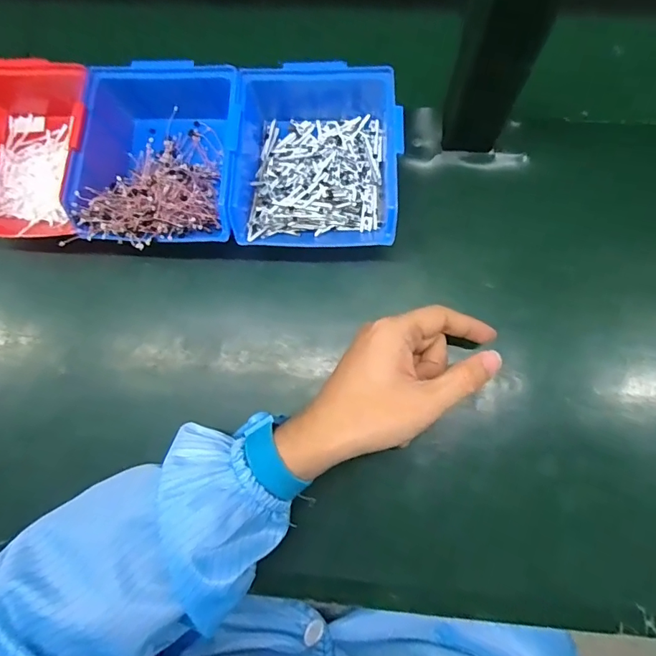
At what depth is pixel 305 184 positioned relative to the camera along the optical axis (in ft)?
1.241

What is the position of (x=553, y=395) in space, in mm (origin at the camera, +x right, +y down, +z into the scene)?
(172, 50, 357)

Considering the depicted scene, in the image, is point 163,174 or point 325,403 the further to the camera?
point 163,174

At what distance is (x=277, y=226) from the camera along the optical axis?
0.368 metres

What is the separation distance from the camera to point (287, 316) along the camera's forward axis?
1.233 ft

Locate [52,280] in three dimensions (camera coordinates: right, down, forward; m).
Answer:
(-0.236, -0.043, 0.400)

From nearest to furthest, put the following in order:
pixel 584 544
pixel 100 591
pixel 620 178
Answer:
pixel 100 591
pixel 584 544
pixel 620 178

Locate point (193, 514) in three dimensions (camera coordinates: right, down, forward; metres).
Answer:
(-0.077, 0.106, 0.280)

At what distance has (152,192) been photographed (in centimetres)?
35.7

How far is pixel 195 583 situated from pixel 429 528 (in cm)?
15.9

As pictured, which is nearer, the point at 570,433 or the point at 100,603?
the point at 100,603

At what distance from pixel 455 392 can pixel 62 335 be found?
0.332m

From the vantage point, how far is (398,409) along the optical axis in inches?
11.35

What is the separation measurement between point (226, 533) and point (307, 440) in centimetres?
7.0

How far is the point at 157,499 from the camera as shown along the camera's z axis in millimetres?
286

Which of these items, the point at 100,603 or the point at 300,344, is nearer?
the point at 100,603

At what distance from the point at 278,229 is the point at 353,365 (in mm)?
134

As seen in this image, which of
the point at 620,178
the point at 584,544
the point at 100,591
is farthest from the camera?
the point at 620,178

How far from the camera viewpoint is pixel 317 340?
14.54 inches

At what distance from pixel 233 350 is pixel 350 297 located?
0.341ft

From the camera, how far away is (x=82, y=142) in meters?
0.346

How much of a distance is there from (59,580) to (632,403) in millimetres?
398

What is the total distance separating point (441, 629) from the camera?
0.446 metres
